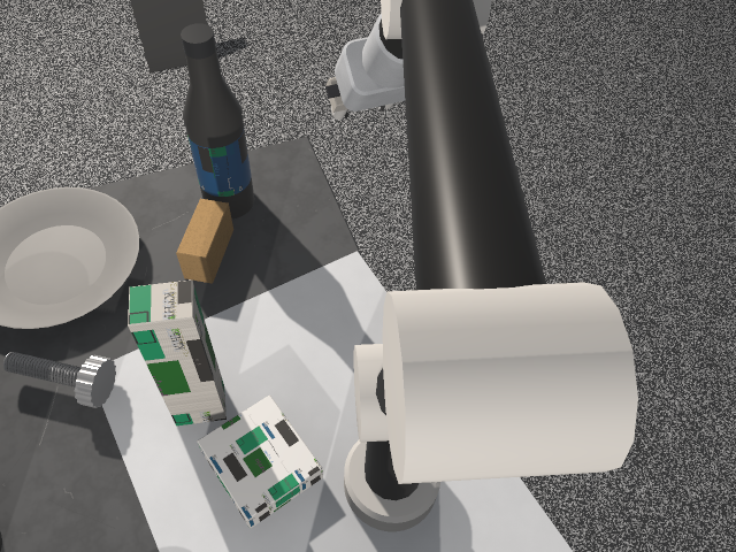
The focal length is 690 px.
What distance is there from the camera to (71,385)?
0.65 meters

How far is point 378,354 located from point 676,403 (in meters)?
1.16

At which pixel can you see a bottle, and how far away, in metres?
(215, 125), 0.684 metres

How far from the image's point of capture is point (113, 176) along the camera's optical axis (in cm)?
171.4

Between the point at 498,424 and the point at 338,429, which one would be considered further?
the point at 338,429

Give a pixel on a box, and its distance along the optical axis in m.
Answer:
(177, 350), 0.537 m

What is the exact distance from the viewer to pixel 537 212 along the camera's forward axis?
1.70m

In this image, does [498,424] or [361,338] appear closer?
[498,424]

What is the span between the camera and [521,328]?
21.2 centimetres

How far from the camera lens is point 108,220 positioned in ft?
2.54

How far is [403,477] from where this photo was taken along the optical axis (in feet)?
0.71

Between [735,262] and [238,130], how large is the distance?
4.438 ft

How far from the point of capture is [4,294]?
0.72 metres

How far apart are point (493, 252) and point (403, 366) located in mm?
67

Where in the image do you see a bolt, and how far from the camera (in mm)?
(84, 380), 626 mm

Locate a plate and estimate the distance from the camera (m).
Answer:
(47,258), 0.753 m

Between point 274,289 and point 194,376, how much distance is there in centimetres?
18.8

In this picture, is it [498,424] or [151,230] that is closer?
[498,424]

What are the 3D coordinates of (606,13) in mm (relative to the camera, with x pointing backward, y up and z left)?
(-2178, 822, -746)

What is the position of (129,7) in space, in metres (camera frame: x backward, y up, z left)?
(-2.122, 0.837, 0.745)

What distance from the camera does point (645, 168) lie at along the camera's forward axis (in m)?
1.79
